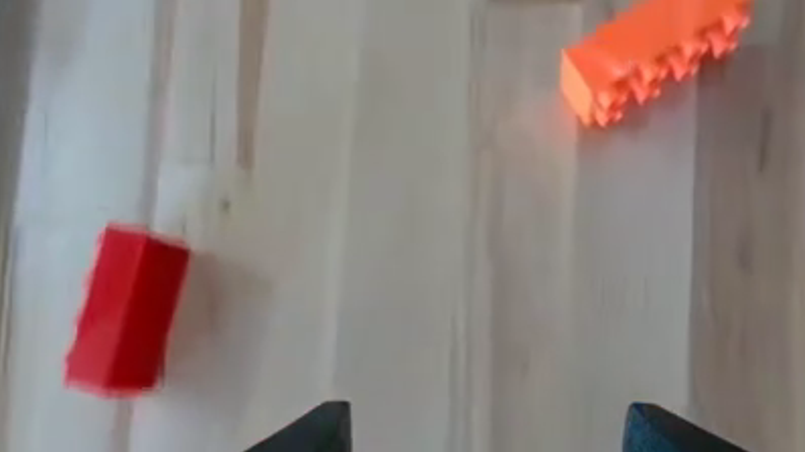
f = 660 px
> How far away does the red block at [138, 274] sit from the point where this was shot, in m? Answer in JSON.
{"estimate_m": 0.249}
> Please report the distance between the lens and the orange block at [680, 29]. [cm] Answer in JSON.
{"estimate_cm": 21.6}
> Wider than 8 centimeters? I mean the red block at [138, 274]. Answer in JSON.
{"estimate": false}
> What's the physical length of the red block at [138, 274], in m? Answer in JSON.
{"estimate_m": 0.063}
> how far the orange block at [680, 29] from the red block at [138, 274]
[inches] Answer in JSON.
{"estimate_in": 8.4}
